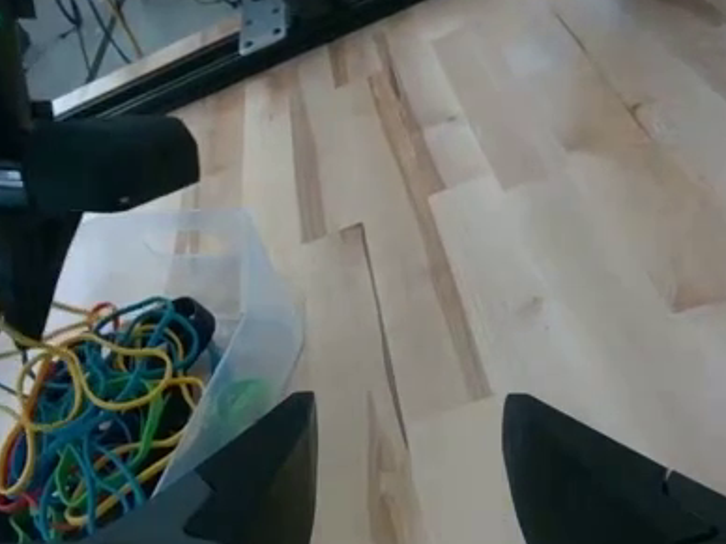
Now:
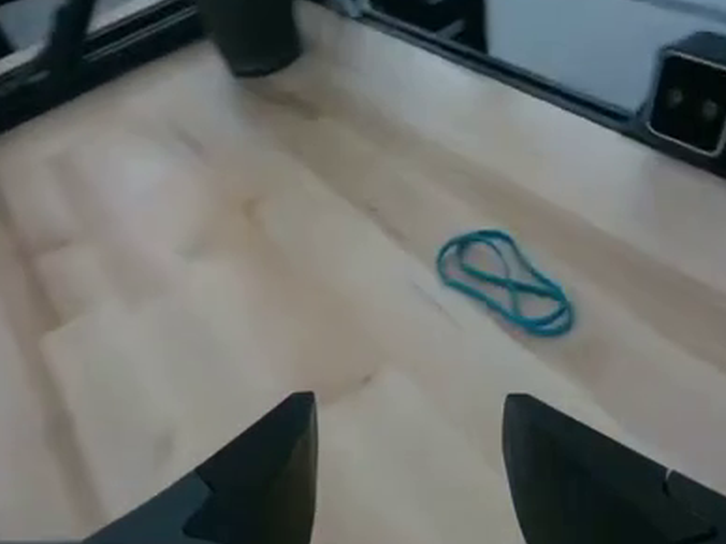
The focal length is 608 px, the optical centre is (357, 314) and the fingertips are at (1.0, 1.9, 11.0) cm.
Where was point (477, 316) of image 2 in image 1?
out of view
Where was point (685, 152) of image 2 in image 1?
out of view
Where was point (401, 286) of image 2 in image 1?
out of view
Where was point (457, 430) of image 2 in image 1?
out of view
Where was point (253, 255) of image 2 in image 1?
[636, 154]
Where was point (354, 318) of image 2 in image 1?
out of view
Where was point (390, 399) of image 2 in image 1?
out of view
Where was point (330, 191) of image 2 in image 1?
out of view
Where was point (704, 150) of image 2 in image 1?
out of view
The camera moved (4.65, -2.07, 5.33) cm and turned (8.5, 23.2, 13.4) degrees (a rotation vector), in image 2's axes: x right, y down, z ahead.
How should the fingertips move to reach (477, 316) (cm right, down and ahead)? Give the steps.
Same point in image 1: out of view, so can't triangulate
Estimated depth ≈ 26.9 cm
Right of the camera = (x − centre x) × depth / focal length = (477 − 357) × 26.9 / 608 = 5.3 cm
Down from the camera = (y − centre y) × depth / focal length = (316 − 314) × 26.9 / 608 = 0.1 cm
From the fingertips = (right, down, depth) − fingertips = (5.3, 0.1, 26.9) − (1.0, 1.9, 11.0) = (4.3, -1.8, 15.9) cm
Between the fingers? no
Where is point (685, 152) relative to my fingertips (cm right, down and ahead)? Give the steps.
Same point in image 1: out of view, so can't triangulate
Estimated depth ≈ 30.0 cm
Right of the camera ≈ 16.4 cm
Down from the camera ≈ -8.1 cm
From the fingertips = (right, down, depth) − fingertips = (16.4, -8.1, 30.0) − (1.0, 1.9, 11.0) = (15.4, -10.0, 19.0) cm
Between the fingers? no
